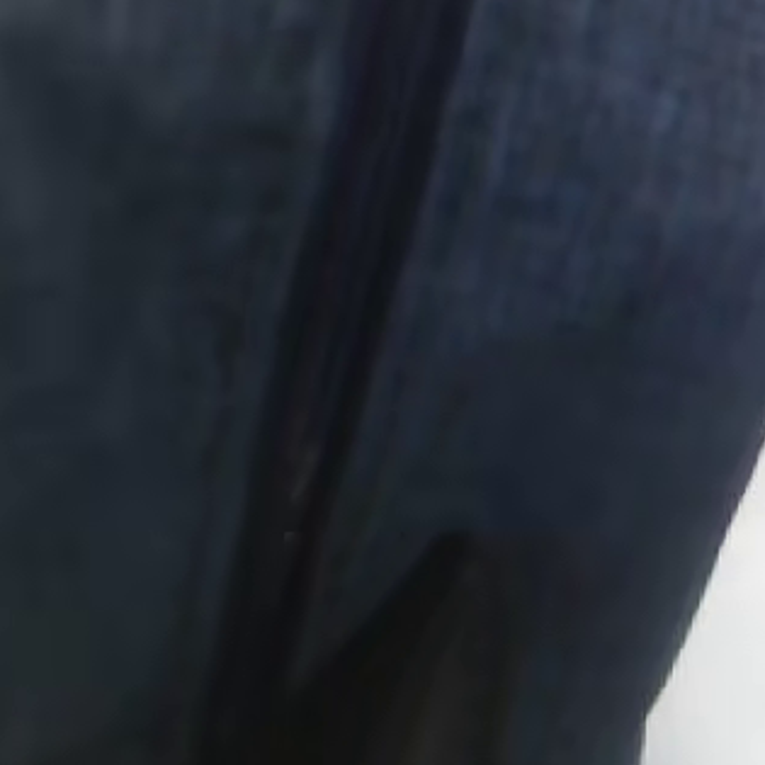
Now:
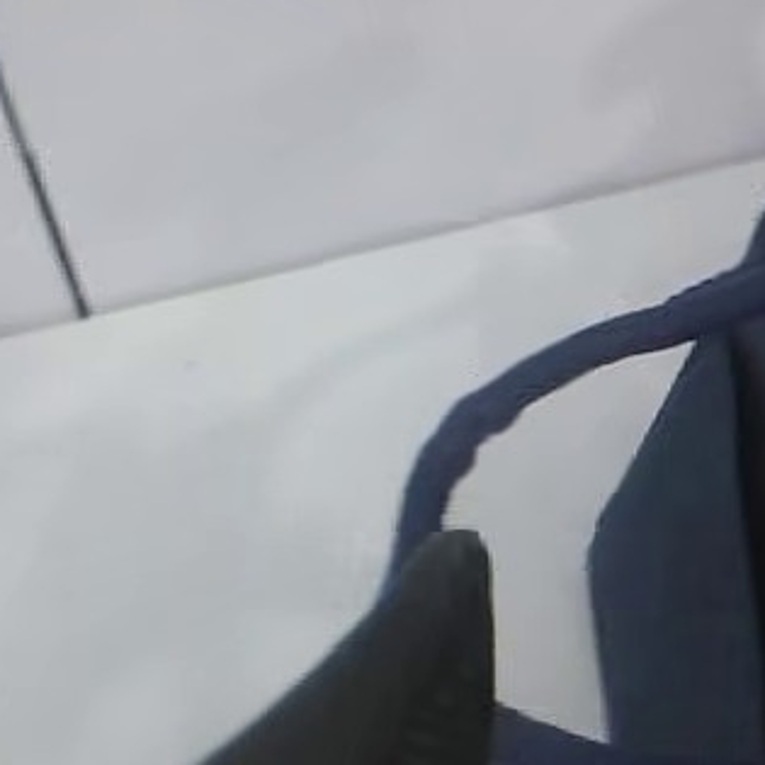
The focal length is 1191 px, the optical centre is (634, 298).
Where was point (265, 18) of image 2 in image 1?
out of view
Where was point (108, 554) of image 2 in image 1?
out of view
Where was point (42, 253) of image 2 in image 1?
out of view
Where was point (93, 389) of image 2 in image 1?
out of view
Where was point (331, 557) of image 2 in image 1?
out of view
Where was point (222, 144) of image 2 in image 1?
out of view
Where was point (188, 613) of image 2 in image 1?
out of view
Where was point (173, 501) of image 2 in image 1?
out of view
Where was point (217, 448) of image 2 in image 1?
out of view
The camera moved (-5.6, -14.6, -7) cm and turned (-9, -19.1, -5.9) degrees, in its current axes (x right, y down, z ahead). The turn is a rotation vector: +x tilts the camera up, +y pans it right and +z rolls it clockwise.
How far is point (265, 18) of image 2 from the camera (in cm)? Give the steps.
Match in image 1: out of view, so can't triangulate
Depth: about 41.4 cm
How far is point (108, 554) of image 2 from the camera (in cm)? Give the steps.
Match in image 1: out of view, so can't triangulate
Depth: about 37.0 cm
